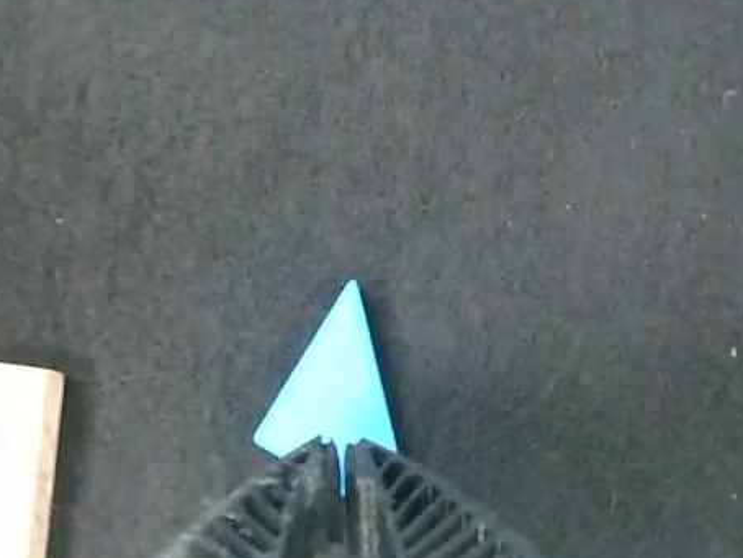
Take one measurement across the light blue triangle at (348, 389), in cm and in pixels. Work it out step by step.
Actual size ≈ 2.0 cm
Edge pixels: (300, 359), (390, 415)
Apparent size = √((390 - 300)² + (415 - 359)²) = 106 px
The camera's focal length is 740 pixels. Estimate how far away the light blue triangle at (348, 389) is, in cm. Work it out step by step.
Distance from the camera = focal length · actual size / apparent size = 740 · 2.0 / 106 = 14.0 cm
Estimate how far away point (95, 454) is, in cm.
14.2
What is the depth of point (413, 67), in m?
0.145
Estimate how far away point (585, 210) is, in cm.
14.8
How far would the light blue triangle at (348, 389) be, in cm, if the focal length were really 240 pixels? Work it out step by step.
Distance from the camera = focal length · actual size / apparent size = 240 · 2.0 / 106 = 4.5 cm
